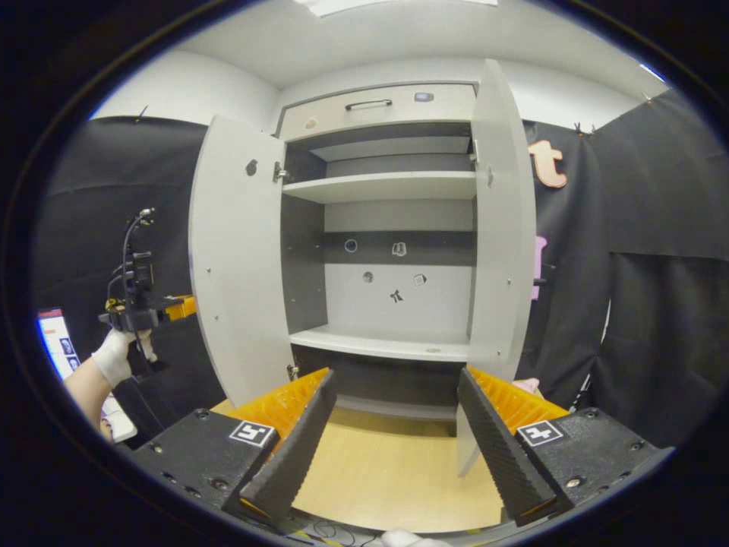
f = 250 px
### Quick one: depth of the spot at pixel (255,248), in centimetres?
~52.3cm

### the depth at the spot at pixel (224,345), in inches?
~16.8in

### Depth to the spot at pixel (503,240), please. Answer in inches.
~10.4in

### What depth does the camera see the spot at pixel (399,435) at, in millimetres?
~619mm

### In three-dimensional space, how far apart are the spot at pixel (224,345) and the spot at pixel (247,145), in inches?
~19.1in

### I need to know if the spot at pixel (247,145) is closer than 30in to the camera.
yes

